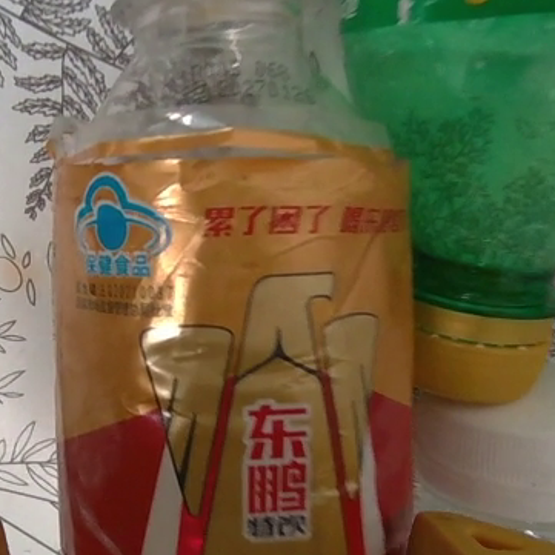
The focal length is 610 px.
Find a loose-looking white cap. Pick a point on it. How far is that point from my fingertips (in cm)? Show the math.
Where the fingertips would meet: at (208, 545), depth: about 9.4 cm
Loose-looking white cap: at (549, 457), depth: about 10.4 cm
Forward = object depth - fingertip depth = 10.4 - 9.4 = 1.0 cm
Right of the fingertips: about 5.9 cm
Down from the fingertips: about -1.1 cm
Distance = sqrt(forward^2 + right^2 + down^2) = sqrt(1.0^2 + 5.9^2 + (-1.1)^2) = 6.1 cm
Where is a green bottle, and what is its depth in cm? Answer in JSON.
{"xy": [529, 80], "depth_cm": 8.1}
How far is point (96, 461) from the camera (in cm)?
8.4
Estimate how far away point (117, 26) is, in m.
0.12
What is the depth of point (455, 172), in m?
0.09
